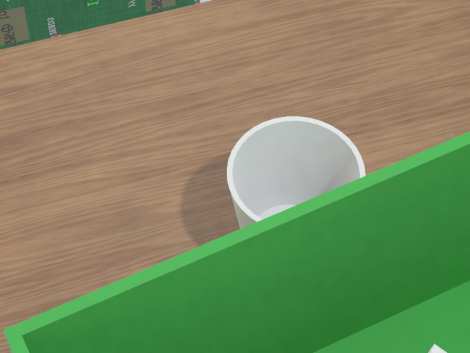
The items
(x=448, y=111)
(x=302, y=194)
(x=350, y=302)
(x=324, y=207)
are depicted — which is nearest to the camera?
(x=324, y=207)

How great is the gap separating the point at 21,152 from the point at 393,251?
0.864 feet

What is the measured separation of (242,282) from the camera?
0.607 meters

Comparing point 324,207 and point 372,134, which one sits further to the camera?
point 372,134

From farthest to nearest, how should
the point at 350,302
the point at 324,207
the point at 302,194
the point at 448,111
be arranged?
the point at 448,111, the point at 302,194, the point at 350,302, the point at 324,207

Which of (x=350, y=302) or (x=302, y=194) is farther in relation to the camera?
(x=302, y=194)

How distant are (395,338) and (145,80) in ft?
0.789

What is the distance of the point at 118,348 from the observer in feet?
1.971

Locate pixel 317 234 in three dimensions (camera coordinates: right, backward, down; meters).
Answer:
(0.040, -0.604, 0.028)

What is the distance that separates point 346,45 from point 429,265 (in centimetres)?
20.4

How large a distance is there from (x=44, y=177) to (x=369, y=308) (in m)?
0.222

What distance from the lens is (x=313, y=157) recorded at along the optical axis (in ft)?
2.432

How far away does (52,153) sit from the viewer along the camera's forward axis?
2.624 feet

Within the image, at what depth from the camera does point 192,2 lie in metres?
1.813

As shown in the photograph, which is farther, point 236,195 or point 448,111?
point 448,111

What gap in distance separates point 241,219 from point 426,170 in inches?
5.50

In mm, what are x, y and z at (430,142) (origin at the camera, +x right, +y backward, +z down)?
(125, -809, -22)

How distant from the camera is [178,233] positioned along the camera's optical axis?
770 millimetres

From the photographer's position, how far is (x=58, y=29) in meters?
1.770

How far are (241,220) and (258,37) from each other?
7.36 inches

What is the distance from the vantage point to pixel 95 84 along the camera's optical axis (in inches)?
32.65

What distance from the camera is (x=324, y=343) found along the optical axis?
28.44 inches

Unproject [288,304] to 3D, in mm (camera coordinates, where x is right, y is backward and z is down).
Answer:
(28, -653, 66)
